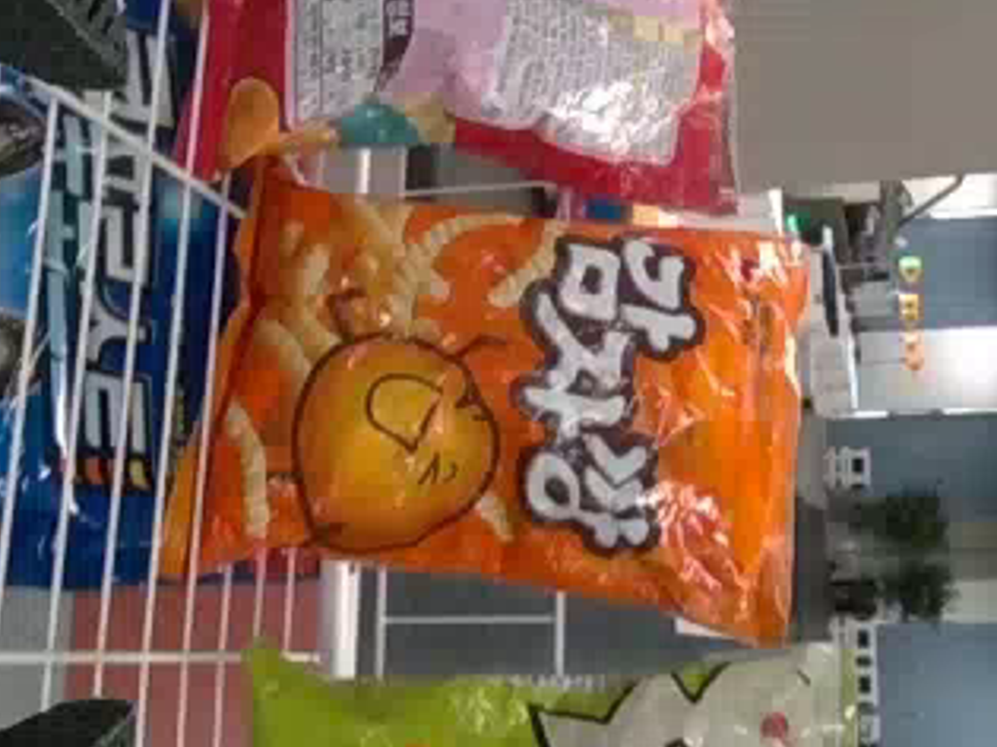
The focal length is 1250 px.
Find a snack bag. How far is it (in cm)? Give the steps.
Pixel: (549, 403)
Endpoints: (220, 371), (795, 440)
Size in the image = sqrt((795 - 220)^2 + (440 - 371)^2) = 579 px
True size ≈ 21.1 cm
Distance from the camera = focal length * true size / size in the image = 1250 * 21.1 / 579 = 45.6 cm
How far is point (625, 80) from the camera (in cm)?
49.2
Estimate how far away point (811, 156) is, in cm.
218.9
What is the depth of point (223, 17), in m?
0.439
